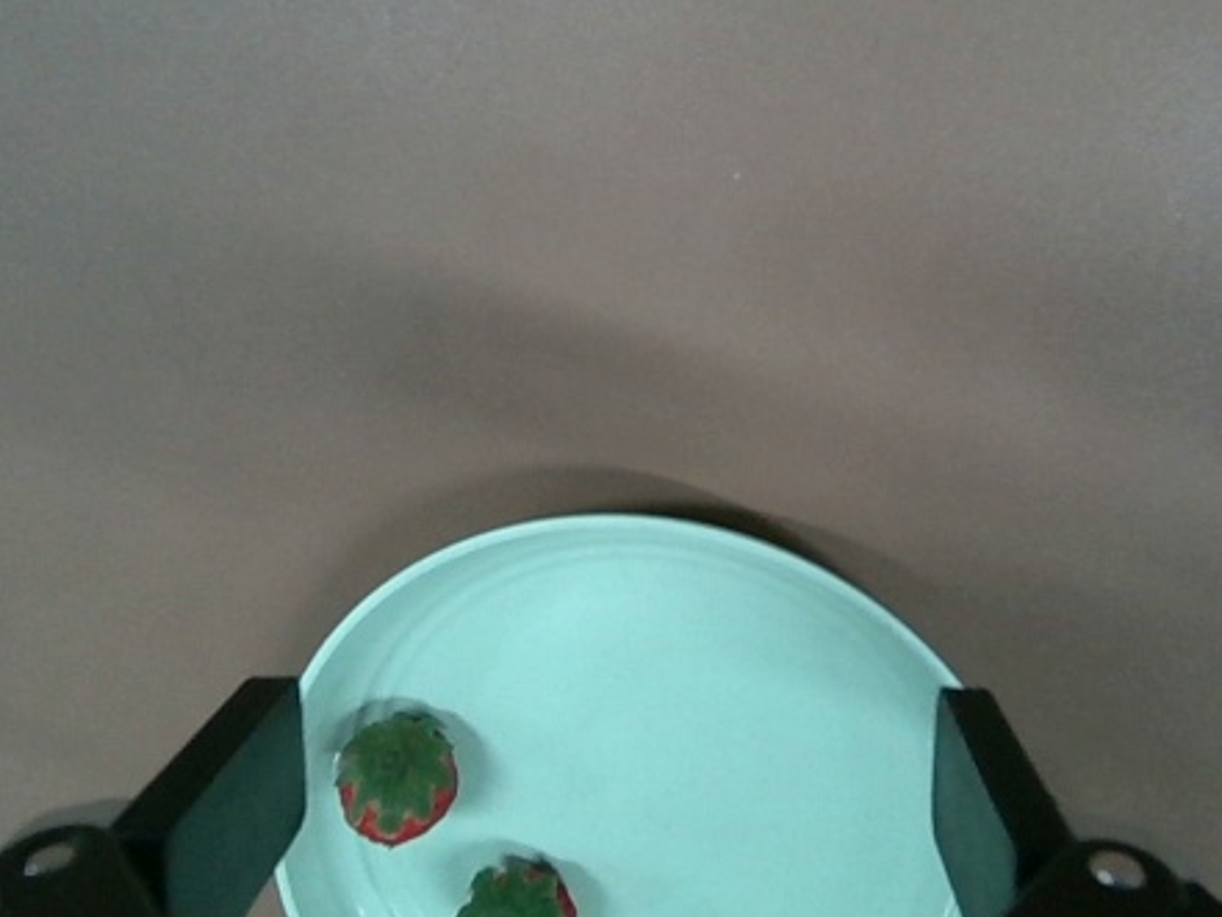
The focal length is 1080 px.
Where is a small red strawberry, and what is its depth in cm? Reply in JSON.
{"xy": [397, 771], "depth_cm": 27.9}
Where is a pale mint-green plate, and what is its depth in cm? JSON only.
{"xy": [688, 716], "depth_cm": 28.6}
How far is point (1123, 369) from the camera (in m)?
0.256
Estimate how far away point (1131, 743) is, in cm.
27.7
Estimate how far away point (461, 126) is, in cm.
26.5
